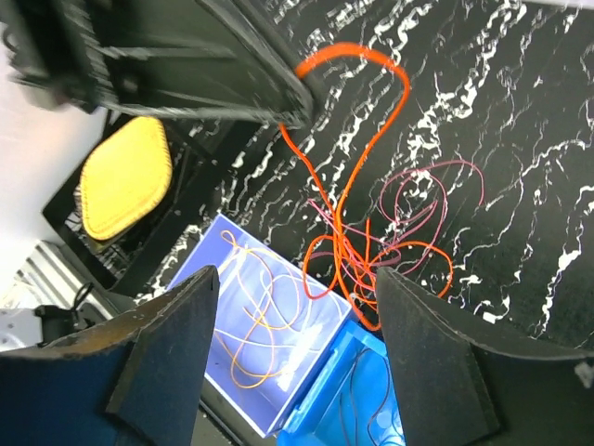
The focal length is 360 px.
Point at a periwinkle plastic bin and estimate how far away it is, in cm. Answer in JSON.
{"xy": [264, 406], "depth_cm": 43.3}
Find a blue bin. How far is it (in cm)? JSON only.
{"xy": [347, 404], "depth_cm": 42.4}
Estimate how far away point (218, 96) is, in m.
0.137
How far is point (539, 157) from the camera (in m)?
0.447
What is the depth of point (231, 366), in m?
0.481
